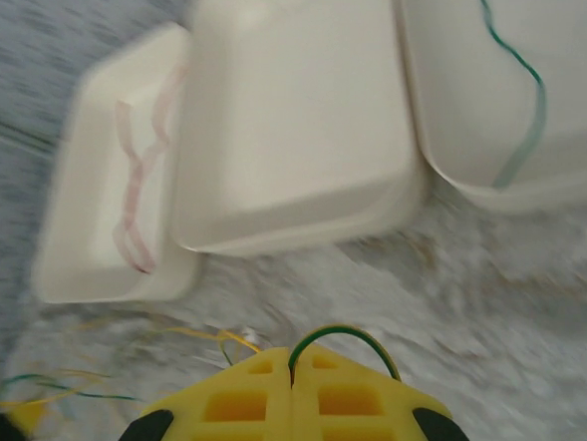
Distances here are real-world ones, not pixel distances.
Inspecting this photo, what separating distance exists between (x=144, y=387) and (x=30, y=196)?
559 millimetres

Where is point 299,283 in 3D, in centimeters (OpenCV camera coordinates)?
(0.6, 6.3, 39.0)

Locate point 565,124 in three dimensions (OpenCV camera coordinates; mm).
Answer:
(207, -73, 297)

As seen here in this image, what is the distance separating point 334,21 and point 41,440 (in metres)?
0.69

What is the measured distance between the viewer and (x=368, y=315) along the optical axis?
1.128 feet

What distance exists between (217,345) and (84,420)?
250 mm

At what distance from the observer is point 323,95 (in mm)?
432

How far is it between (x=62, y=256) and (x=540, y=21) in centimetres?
62.7

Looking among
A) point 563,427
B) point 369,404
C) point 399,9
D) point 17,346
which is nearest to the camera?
point 369,404

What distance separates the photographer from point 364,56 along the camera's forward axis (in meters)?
0.42

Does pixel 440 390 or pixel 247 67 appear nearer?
pixel 440 390

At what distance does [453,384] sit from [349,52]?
0.34 metres

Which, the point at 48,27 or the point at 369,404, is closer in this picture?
the point at 369,404

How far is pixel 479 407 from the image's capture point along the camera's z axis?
0.28 meters

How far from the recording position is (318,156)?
1.361 ft

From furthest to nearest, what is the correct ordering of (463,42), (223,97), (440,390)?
(223,97) → (463,42) → (440,390)

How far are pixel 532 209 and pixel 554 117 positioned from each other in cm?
7.7

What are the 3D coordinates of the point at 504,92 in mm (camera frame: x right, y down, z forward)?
(177, -107, 326)

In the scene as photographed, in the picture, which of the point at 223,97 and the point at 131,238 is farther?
the point at 131,238

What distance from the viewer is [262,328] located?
1.309ft

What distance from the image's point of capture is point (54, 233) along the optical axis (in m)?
0.55

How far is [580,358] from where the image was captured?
259 millimetres

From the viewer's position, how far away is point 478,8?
14.08 inches
